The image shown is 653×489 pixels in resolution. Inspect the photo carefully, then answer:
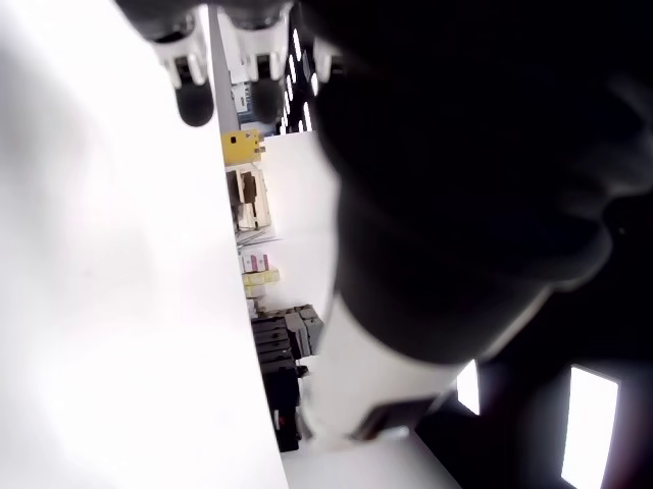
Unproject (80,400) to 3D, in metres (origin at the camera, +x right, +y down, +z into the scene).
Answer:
(-0.057, 0.036, 0.081)

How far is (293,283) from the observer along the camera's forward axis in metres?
4.210

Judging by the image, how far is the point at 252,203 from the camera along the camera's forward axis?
13.376ft

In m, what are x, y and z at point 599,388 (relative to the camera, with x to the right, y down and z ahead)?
(1.375, 0.712, 1.658)

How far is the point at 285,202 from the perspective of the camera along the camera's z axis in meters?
4.229

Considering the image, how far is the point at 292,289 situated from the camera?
4.210 metres

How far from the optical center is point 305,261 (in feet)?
13.786

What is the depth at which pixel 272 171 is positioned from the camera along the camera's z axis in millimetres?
4252

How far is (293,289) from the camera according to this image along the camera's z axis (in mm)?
4208

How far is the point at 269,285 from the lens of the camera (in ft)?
13.897

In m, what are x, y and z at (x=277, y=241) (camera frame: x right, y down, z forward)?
(-0.467, -0.046, 4.230)

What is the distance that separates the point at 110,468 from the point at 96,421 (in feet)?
0.042

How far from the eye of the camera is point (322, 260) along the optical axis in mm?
4188
